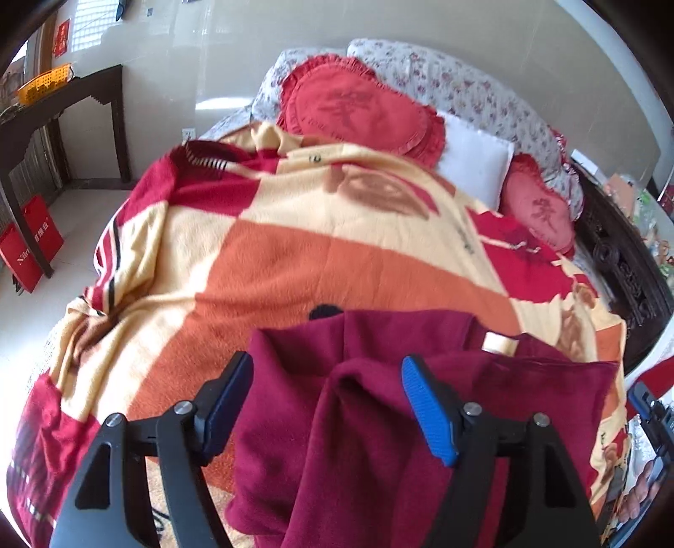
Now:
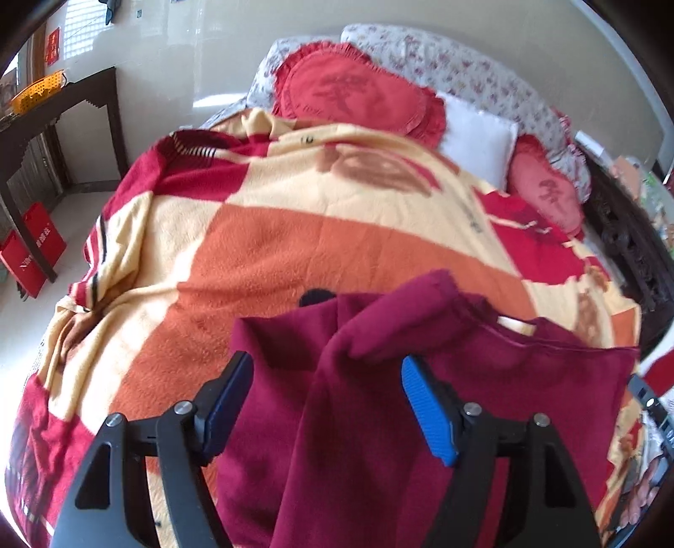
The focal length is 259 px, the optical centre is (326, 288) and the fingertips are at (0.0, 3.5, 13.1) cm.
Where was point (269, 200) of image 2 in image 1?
[280, 217]
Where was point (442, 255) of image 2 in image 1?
[437, 276]
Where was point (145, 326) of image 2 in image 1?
[162, 332]
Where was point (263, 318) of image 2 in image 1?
[276, 329]
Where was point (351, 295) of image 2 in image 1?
[357, 311]
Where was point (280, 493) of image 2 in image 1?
[294, 487]
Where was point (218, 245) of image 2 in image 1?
[234, 259]
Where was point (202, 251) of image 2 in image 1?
[219, 264]
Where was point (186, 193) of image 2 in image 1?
[200, 206]
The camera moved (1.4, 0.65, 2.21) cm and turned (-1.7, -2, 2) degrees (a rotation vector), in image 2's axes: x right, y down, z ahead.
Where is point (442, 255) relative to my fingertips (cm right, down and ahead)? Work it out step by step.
Match in image 1: (437, 276)
Lens distortion: small
Without the rotation = (437, 276) rotated by (1.7, 2, -2) degrees = (447, 264)
Disparity in y = 264 - 255 = 9 px, too small to triangulate
Estimated depth ≈ 21.9 cm
Right of the camera ≈ 10.6 cm
Down from the camera ≈ -3.1 cm
From the fingertips = (right, down, depth) - fingertips = (10.6, -3.1, 21.9) - (0.0, 3.5, 13.1) = (10.6, -6.6, 8.8) cm
Would closing now pinch that exact spot? no
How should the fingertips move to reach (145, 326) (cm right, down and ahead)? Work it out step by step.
Match in image 1: (162, 332)
Lens distortion: too large to triangulate
Estimated depth ≈ 16.4 cm
Right of the camera ≈ -14.1 cm
Down from the camera ≈ 2.9 cm
From the fingertips = (right, down, depth) - fingertips = (-14.1, 2.9, 16.4) - (0.0, 3.5, 13.1) = (-14.1, -0.6, 3.3) cm
Would closing now pinch that exact spot? no
